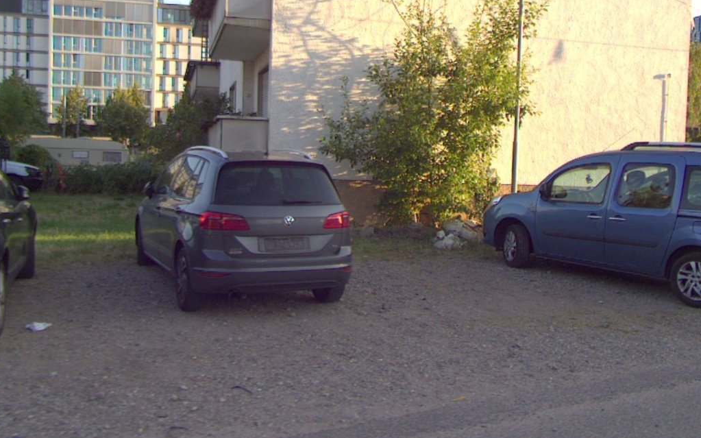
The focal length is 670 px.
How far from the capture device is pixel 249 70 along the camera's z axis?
1790cm

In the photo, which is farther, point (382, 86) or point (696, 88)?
point (696, 88)

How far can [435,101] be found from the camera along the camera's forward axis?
14.1 m

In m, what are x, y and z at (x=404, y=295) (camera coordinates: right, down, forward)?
(0.59, 0.81, 7.55)

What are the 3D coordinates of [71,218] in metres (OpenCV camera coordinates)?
(-6.16, -0.01, 14.70)

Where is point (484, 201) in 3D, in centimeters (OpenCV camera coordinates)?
(250, -32, 1272)

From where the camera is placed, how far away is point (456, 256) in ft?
34.4

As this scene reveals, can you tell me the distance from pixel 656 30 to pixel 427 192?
7.14m

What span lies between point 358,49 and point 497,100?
3274 millimetres

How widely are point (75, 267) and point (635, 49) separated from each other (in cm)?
1300

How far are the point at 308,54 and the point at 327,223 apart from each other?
7478mm

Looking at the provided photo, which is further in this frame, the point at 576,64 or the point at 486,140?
the point at 576,64

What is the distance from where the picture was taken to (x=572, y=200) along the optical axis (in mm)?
9210

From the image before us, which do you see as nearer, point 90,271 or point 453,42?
point 90,271

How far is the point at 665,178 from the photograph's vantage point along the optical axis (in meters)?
8.28

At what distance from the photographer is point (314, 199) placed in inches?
258

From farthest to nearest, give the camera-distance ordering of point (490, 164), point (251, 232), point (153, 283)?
point (490, 164) → point (153, 283) → point (251, 232)

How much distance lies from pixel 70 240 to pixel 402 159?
6192mm

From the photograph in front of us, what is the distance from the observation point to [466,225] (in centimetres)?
1311

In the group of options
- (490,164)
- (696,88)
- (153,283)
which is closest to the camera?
(153,283)

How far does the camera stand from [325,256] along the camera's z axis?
22.1 ft

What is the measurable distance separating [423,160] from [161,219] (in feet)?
23.9

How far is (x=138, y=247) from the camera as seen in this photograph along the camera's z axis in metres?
8.84
